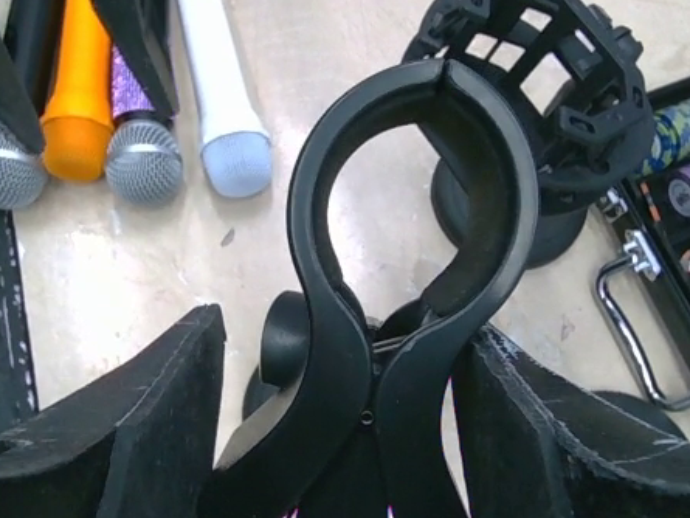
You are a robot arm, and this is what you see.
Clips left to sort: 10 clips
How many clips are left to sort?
10 clips
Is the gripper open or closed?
Open
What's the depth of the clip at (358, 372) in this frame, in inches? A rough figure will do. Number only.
5
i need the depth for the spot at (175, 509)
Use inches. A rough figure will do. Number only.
4
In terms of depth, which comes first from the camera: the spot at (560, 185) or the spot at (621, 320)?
spot at (560, 185)
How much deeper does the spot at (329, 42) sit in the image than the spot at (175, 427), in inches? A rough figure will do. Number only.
16
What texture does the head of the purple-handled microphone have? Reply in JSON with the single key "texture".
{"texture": "mesh"}
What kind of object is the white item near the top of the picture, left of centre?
A microphone
